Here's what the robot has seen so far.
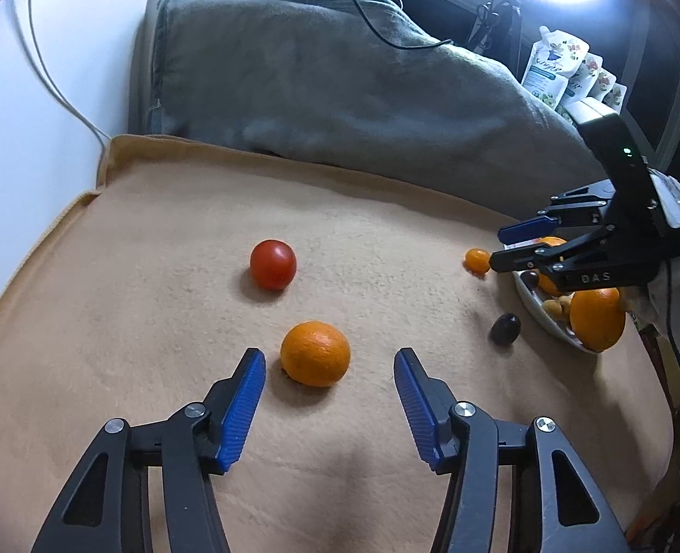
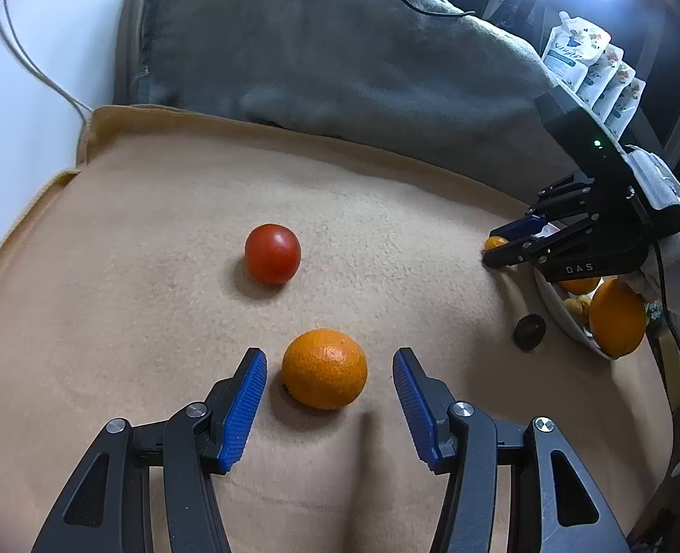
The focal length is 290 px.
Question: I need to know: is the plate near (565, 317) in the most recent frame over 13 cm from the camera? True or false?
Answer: True.

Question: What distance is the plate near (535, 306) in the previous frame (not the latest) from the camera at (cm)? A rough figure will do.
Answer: 21 cm.

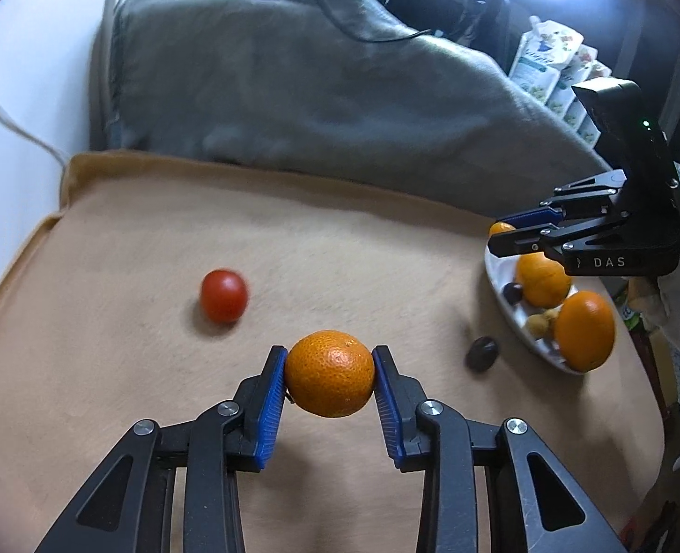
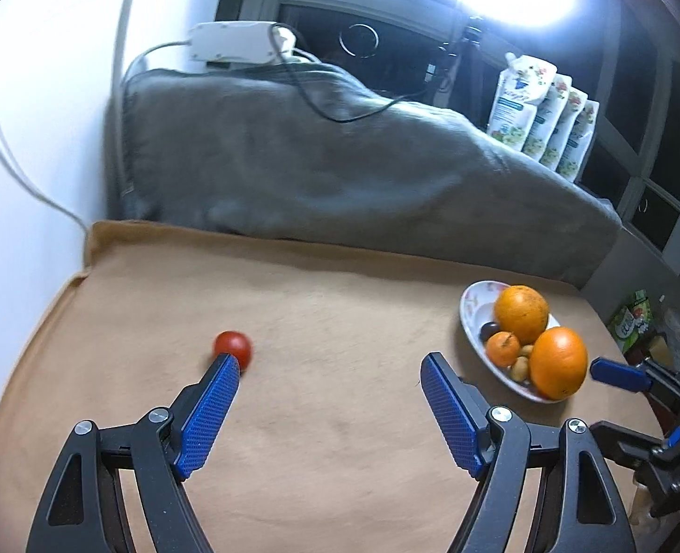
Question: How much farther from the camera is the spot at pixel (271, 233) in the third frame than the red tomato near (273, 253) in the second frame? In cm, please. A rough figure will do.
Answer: 9 cm.

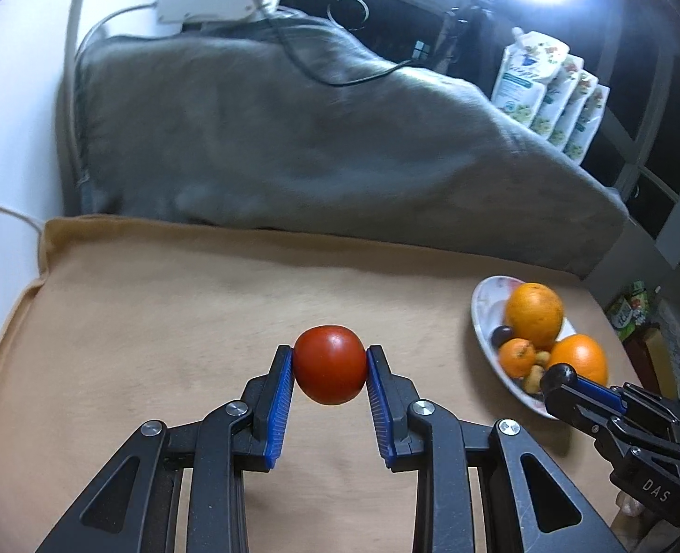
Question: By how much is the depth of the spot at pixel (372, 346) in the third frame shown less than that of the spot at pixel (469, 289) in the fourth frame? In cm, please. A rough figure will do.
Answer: 12 cm.

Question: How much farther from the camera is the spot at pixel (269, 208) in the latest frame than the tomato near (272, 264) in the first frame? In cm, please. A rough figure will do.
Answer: 7 cm.

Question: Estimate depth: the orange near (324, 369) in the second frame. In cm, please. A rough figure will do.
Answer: 10 cm.

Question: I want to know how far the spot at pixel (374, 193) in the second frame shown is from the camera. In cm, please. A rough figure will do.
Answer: 23 cm.

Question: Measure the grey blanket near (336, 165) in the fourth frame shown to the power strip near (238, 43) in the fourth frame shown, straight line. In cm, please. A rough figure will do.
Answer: 18 cm.

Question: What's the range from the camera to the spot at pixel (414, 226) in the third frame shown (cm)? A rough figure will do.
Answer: 29 cm.

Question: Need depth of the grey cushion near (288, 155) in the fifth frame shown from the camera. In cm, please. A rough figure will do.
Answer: 22 cm.

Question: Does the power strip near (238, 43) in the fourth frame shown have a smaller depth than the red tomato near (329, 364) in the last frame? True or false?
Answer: False.

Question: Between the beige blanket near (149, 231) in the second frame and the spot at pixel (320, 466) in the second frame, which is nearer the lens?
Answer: The spot at pixel (320, 466) in the second frame.

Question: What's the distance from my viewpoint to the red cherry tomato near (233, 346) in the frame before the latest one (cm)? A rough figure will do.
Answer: 19 cm.

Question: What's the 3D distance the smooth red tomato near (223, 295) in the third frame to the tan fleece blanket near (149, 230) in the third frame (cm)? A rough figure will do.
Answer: 11 cm.

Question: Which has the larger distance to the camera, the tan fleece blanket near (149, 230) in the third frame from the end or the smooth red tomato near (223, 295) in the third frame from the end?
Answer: The tan fleece blanket.

